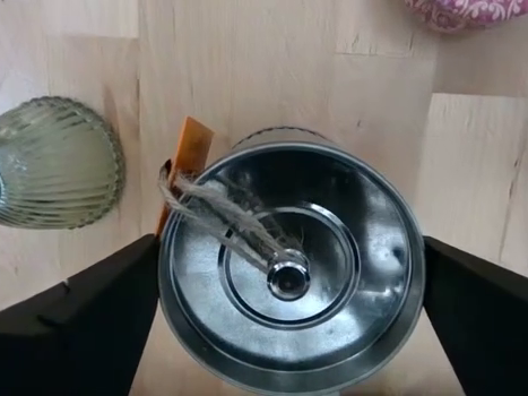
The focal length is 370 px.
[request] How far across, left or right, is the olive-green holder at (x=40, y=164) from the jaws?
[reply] 101 millimeters to the left
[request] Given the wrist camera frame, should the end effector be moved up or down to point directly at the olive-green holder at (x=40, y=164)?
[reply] up
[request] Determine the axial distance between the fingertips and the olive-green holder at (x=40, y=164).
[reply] about 50 millimeters
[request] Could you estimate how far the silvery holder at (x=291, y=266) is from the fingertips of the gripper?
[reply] about 12 millimeters
